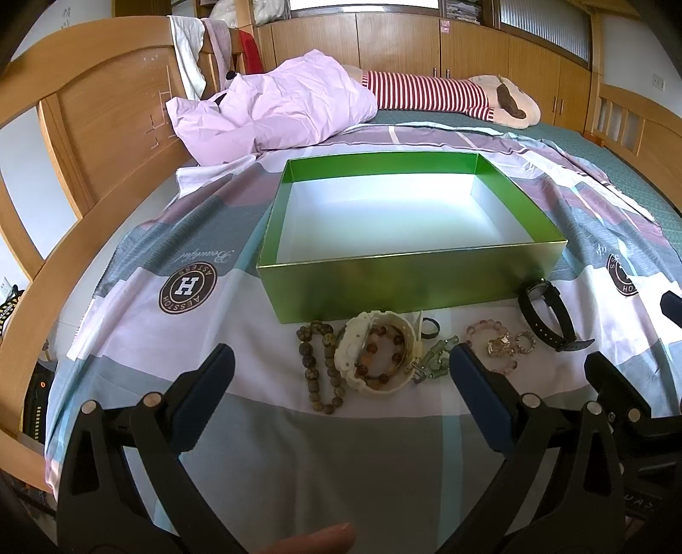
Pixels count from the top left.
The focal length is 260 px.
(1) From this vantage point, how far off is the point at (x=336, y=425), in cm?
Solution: 16.3
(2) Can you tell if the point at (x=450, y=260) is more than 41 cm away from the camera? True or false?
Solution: false
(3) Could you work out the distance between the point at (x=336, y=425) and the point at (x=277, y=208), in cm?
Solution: 20.2
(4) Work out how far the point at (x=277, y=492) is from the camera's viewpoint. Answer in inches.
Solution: 5.0
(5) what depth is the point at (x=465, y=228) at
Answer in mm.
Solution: 307
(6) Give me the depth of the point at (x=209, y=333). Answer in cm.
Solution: 21.6
